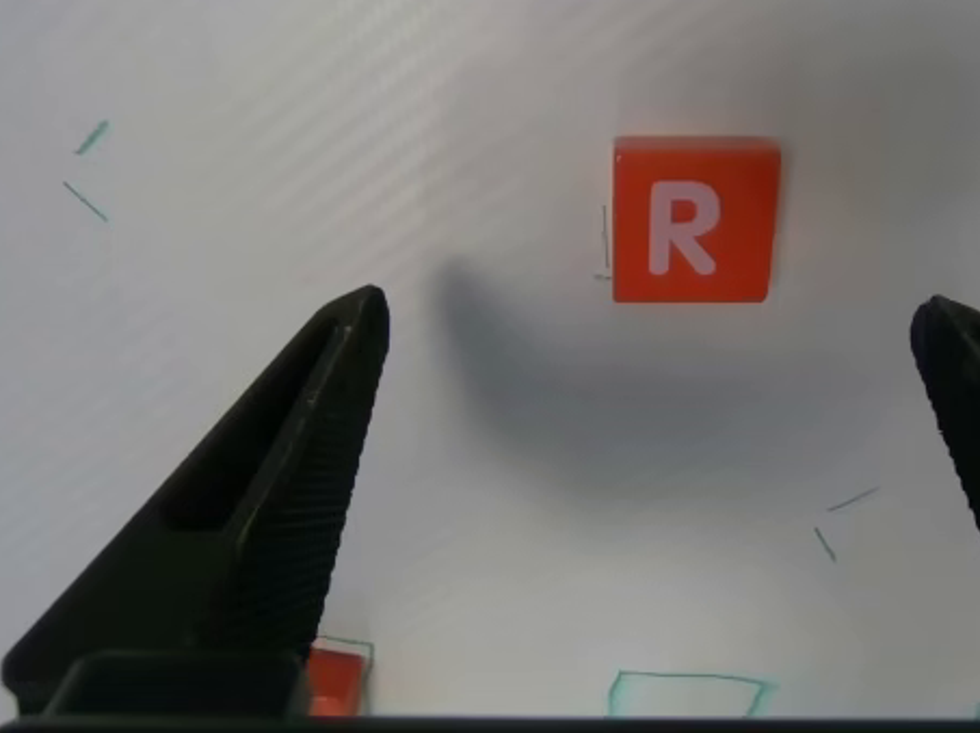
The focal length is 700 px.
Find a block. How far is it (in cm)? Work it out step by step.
Position in the image: (697, 184)
Opposite edges: (613, 219), (775, 219)
Span in the image = 775 − 613 = 162 px
Actual span ≈ 2.9 cm
Depth = focal length × actual span / span in the image = 700 × 2.9 / 162 = 12.5 cm
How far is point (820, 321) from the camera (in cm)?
15.1
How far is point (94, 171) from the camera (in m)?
0.140
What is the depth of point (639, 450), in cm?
16.6
